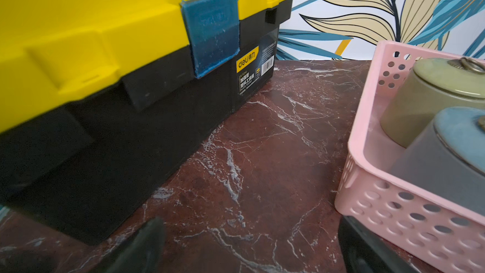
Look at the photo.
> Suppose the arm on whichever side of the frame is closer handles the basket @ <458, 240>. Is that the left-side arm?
No
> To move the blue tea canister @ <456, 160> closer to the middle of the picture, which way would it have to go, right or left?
Left
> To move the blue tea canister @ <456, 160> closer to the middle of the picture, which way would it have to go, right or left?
Left
